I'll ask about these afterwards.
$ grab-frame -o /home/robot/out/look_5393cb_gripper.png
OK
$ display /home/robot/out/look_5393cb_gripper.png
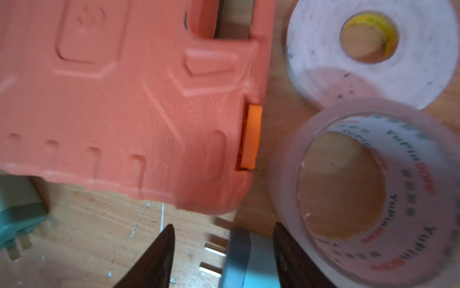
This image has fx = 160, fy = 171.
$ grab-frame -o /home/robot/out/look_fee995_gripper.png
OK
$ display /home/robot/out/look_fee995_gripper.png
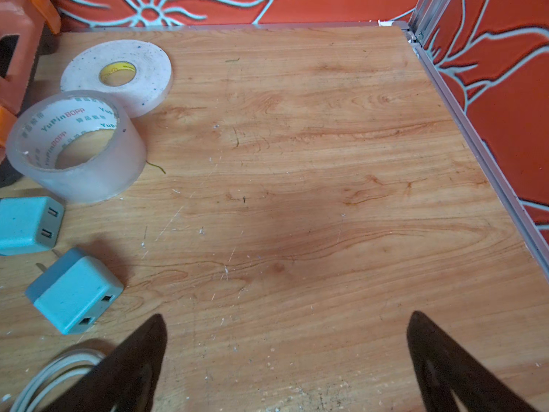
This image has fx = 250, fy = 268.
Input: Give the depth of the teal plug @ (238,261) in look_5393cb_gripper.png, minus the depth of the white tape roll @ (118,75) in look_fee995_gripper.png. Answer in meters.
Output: -0.211 m
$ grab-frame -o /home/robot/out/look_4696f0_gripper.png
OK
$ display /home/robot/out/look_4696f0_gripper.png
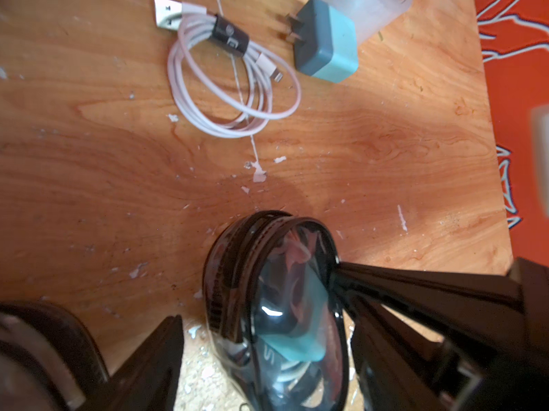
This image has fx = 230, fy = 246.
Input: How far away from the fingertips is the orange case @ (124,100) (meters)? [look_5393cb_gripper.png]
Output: approximately 0.091 m
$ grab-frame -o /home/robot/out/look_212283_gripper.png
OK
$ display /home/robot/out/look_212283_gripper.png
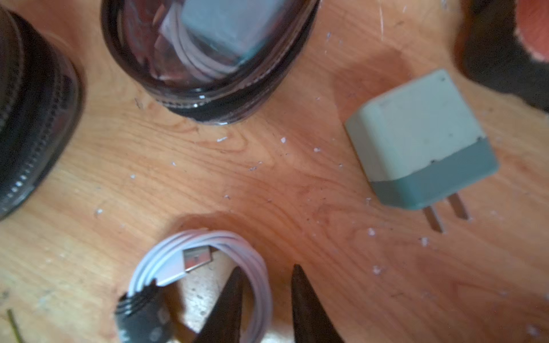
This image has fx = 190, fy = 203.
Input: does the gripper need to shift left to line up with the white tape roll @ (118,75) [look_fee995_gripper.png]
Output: yes
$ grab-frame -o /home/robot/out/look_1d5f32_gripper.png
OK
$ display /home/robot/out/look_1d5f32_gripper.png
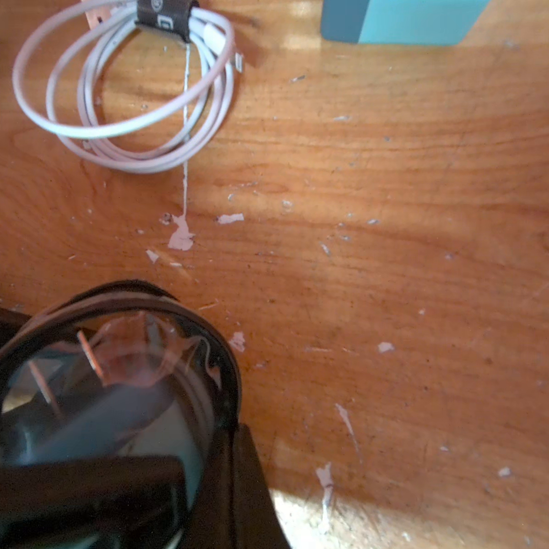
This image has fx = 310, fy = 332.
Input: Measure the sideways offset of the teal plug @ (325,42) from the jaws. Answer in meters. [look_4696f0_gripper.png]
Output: right by 0.038 m
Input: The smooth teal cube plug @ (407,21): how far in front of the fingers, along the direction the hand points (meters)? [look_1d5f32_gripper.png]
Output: approximately 0.056 m
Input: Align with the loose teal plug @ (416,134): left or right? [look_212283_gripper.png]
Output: right
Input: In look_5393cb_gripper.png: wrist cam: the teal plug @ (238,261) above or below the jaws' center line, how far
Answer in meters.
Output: down by 0.022 m
